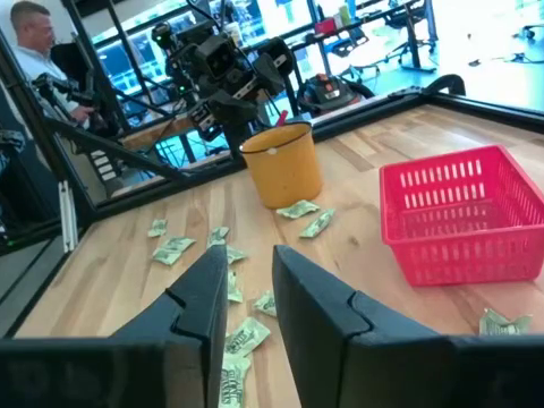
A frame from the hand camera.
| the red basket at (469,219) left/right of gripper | right |
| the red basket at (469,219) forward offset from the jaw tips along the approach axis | 23.6 centimetres |
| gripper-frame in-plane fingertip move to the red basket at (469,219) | right: 23.3 centimetres, then down: 8.8 centimetres |
